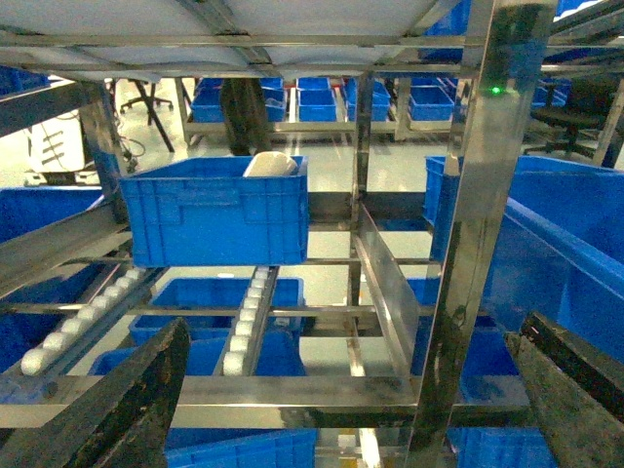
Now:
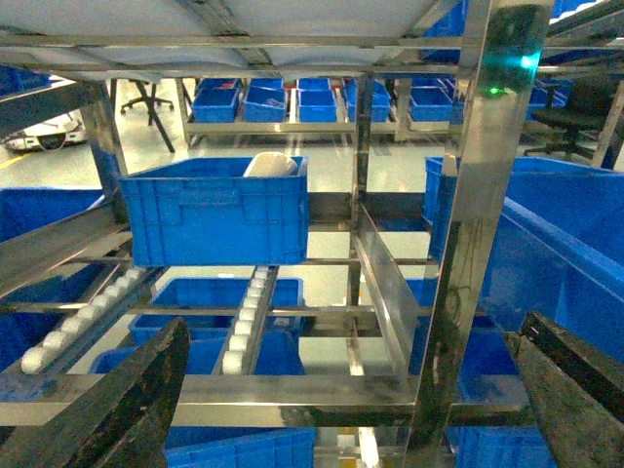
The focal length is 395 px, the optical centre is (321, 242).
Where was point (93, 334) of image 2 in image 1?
[93, 336]
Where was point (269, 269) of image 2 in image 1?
[270, 269]
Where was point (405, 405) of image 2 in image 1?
[406, 405]
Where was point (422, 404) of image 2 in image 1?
[424, 404]
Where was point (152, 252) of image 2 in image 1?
[152, 252]
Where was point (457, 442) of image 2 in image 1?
[459, 442]
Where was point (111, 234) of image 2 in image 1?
[111, 234]
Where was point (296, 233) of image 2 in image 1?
[297, 233]
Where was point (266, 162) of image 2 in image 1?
[266, 162]
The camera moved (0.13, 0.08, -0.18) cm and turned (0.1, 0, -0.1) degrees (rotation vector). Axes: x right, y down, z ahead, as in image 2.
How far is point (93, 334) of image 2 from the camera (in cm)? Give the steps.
In image 1: (93, 336)
Lens distortion: small
Without the rotation = (93, 336) rotated by (-0.1, 0, 0.1) degrees = (93, 336)
Parallax in y = 336 - 334 = 2 px, too small to triangulate
Depth ≈ 55.2 cm
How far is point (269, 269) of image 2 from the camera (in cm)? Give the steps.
In image 1: (270, 269)
Lens distortion: small
Without the rotation = (270, 269) rotated by (-0.1, 0, 0.1) degrees = (270, 270)
Parallax in x = 270 - 269 = 1 px, too small to triangulate
Depth ≈ 72.9 cm
